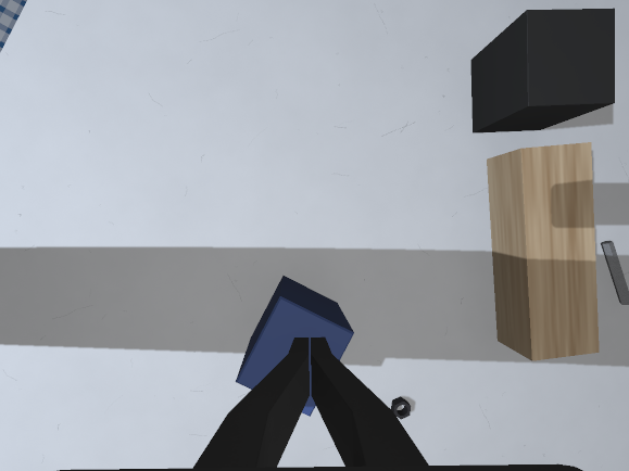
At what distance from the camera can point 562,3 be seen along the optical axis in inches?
9.20

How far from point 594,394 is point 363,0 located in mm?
364

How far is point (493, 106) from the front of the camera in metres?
0.208

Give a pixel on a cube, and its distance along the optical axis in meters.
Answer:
(544, 71), 0.179 meters

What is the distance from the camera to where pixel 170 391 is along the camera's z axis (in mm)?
225

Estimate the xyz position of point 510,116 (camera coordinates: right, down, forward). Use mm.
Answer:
(126, -77, 197)

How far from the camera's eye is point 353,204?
0.750 ft

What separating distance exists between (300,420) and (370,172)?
0.658 ft

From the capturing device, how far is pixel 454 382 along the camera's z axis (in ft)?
0.794

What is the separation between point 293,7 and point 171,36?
0.090 metres

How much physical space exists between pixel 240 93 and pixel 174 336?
0.613 ft

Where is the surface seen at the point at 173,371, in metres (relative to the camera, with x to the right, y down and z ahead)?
(-0.107, 0.103, 0.224)

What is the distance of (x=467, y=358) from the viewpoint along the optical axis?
0.242 m

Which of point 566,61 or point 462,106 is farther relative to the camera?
point 462,106

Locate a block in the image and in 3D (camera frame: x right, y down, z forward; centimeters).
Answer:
(290, 325), at (-1.3, 4.9, 16.4)

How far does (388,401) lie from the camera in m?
0.239

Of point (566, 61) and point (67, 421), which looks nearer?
point (566, 61)

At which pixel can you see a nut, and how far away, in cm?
[404,410], 23.7 cm

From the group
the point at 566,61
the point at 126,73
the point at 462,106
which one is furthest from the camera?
the point at 462,106

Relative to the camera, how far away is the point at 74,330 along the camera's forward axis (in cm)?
21.7
